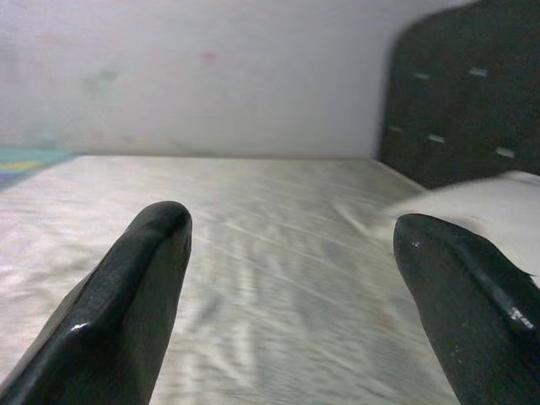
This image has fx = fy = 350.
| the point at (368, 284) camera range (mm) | 564 |
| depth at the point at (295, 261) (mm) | 623 |
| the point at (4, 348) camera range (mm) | 397 |
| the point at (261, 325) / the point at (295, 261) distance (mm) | 185 |
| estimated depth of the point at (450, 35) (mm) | 970 |
